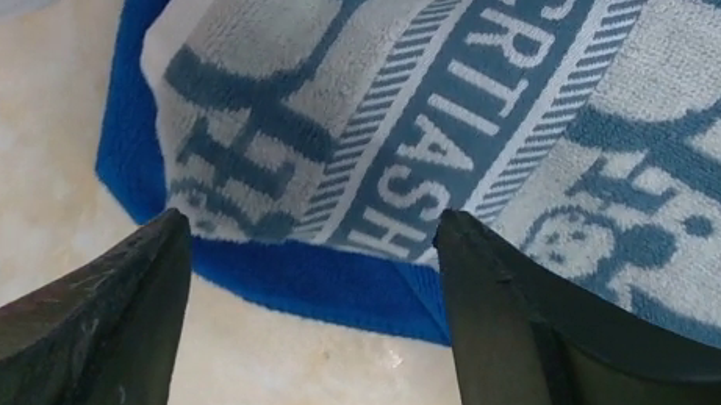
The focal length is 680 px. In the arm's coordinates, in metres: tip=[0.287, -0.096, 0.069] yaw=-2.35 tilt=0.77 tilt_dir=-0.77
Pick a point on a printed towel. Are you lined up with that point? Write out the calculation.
Printed towel: pixel (612, 63)
Where the gripper would land if it went straight down: (319, 210)
Error right in the image ≈ 0.066 m
Error up in the image ≈ 0.036 m
Image right, in the arm's axes = (cos(yaw), sin(yaw)) = (cos(-2.35), sin(-2.35)) = (-0.703, -0.711)
Image up, in the arm's axes = (-sin(yaw), cos(yaw)) = (0.711, -0.703)
Move = error right * image right + error up * image up = 0.066 * (-0.703, -0.711) + 0.036 * (0.711, -0.703) = (-0.021, -0.072) m
Goal = tip + move = (0.287, -0.096) + (-0.021, -0.072) = (0.266, -0.168) m
Length of the move = sqrt((-0.021)^2 + (-0.072)^2) = 0.075 m
Lined up (within 0.02 m)? 0.075 >= 0.02, so no
